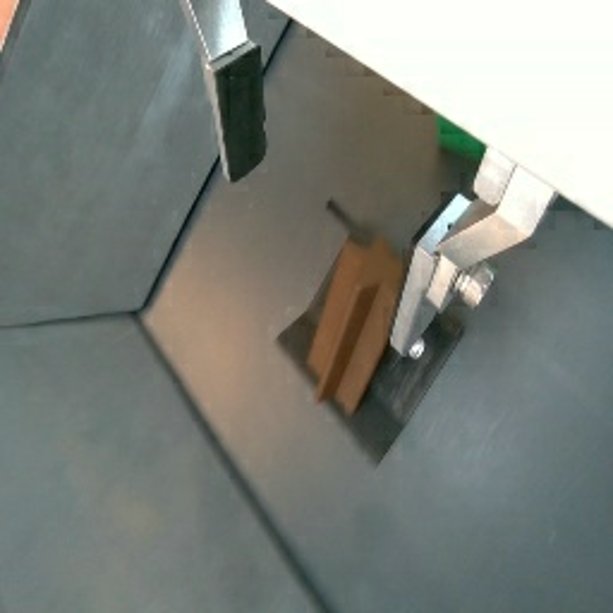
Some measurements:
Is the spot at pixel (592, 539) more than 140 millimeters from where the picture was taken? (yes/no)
yes
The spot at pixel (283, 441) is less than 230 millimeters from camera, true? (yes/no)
no
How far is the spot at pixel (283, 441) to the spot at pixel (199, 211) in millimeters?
Just about 217 millimeters.
